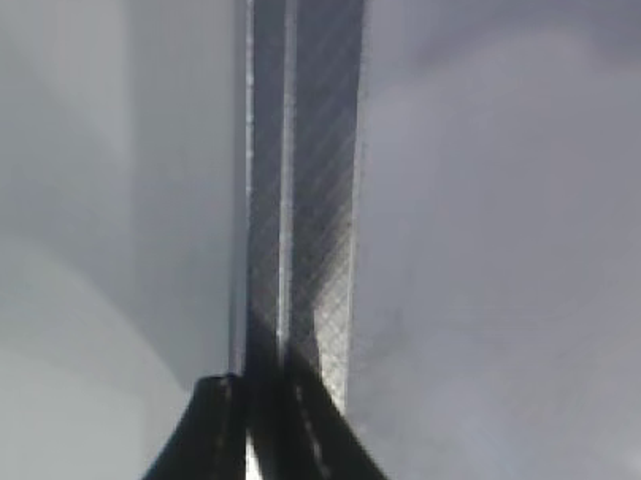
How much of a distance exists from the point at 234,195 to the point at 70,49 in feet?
0.10

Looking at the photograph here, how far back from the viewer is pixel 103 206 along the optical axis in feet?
0.36

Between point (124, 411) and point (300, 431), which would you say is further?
point (124, 411)

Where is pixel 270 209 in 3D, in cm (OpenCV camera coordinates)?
(-0.7, -0.4, 10.8)

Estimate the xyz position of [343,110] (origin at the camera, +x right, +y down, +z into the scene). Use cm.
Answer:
(0.3, -1.7, 10.4)

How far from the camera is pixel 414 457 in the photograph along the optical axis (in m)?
0.13

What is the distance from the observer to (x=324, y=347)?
0.12 m

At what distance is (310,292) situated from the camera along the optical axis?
0.368ft

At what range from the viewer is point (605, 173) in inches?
4.51

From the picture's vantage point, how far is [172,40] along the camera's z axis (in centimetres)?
10.0

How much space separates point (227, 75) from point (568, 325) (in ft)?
0.21

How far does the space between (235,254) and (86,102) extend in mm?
29

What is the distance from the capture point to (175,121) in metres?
0.10

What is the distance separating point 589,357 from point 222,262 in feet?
0.19

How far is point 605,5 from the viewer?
0.11 meters

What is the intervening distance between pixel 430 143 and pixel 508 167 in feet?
0.04

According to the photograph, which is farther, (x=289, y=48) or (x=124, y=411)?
(x=124, y=411)

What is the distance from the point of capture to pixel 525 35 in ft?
0.34

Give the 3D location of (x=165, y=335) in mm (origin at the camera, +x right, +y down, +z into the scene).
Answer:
(-23, 14, 117)

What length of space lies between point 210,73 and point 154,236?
0.03 m

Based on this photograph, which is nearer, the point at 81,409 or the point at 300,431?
the point at 300,431
